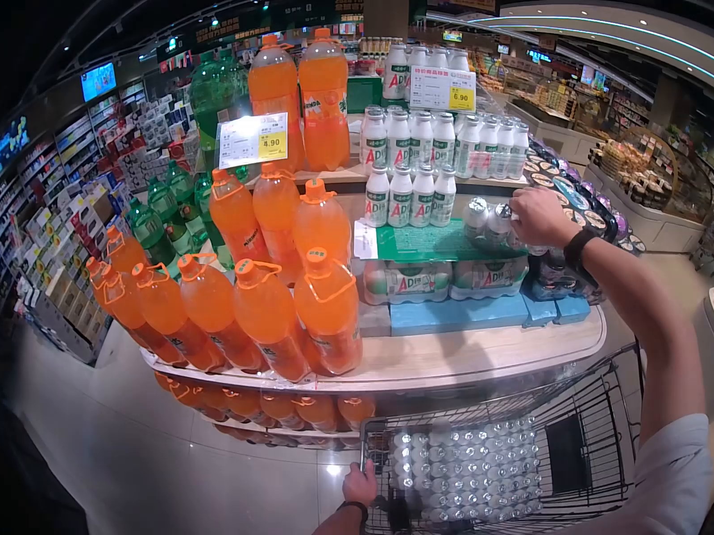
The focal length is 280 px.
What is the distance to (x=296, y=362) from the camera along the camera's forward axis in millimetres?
513

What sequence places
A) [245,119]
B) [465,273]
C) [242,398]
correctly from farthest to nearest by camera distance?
1. [242,398]
2. [465,273]
3. [245,119]

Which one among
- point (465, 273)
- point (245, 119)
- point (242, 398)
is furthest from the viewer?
point (242, 398)

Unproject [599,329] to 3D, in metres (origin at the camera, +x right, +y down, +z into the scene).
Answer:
(0.722, 0.194, 0.573)

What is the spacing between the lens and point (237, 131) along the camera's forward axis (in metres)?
0.465

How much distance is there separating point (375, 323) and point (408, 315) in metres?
0.079

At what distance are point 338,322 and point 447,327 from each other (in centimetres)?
29.1

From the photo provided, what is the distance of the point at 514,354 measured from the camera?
55.8 cm

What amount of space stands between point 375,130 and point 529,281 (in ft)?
1.767

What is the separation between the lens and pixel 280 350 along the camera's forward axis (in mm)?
451

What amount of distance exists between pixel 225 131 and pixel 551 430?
1229 millimetres

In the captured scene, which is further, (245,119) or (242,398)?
(242,398)

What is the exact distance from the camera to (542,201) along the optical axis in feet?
1.107

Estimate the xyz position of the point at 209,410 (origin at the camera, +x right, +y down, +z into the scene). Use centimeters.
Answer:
(-54.6, 50.7, 78.9)

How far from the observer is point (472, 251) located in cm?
54.3

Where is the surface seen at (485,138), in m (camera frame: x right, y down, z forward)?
(0.272, -0.284, 0.504)

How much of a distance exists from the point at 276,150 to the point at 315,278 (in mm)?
272

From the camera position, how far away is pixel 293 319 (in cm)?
44.5

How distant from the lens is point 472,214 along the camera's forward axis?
46.0 cm

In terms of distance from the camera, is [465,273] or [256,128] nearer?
[256,128]

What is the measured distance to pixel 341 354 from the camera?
0.516 metres

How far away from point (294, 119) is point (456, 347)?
2.066 feet

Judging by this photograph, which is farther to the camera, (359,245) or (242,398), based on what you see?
(242,398)
